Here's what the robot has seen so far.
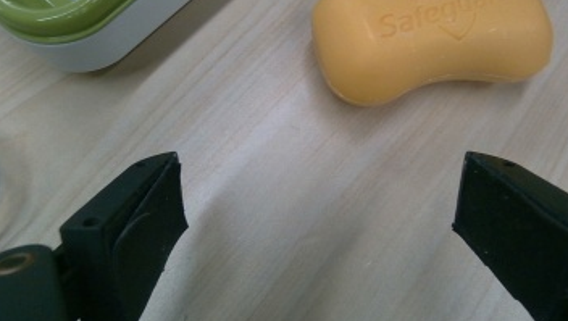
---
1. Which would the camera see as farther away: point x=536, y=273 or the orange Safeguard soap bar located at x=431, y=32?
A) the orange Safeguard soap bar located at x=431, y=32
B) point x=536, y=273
A
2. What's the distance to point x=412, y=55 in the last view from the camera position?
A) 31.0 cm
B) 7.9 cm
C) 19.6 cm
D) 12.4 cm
D
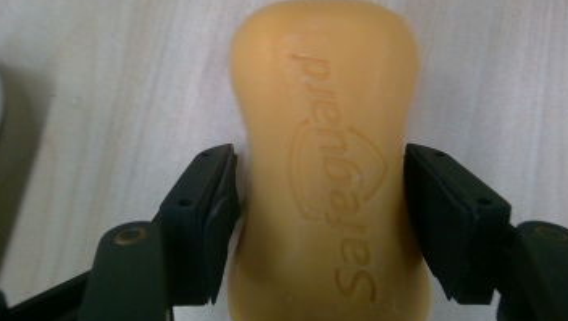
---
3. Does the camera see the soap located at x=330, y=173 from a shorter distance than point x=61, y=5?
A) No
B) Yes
B
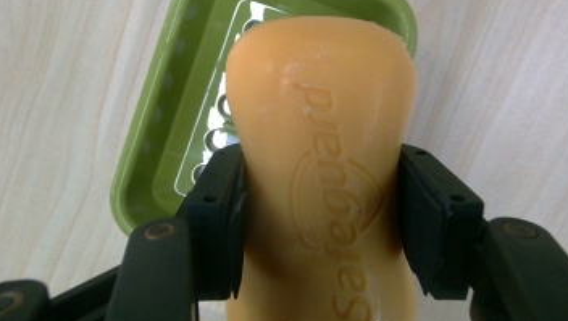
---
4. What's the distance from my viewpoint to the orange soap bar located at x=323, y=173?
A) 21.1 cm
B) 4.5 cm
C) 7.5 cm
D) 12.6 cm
C
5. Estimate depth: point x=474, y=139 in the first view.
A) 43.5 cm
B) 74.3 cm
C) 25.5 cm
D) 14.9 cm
D
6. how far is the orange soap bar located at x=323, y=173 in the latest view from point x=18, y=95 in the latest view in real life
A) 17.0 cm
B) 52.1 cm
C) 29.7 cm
A
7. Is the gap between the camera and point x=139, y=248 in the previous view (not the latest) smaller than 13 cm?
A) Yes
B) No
A
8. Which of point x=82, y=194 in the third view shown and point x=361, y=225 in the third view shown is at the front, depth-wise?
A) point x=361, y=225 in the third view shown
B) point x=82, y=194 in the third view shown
A
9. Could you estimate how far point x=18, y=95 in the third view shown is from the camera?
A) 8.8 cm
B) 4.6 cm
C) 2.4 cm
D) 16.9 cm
D
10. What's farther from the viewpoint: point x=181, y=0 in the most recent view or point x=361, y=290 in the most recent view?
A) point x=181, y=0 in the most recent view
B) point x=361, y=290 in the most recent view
A
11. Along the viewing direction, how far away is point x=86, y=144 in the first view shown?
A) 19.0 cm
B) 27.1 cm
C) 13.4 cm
C
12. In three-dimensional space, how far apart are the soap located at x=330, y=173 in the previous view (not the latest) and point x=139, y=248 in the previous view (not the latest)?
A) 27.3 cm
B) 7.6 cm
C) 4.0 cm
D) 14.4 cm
C
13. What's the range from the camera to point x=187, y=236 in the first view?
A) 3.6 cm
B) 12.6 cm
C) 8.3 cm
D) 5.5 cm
B
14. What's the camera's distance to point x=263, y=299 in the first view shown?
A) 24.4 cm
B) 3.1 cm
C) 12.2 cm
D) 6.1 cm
C
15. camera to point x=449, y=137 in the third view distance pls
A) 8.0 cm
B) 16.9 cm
B
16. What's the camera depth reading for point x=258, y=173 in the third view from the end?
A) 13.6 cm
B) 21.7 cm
A
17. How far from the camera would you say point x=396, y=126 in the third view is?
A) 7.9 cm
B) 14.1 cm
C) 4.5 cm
A
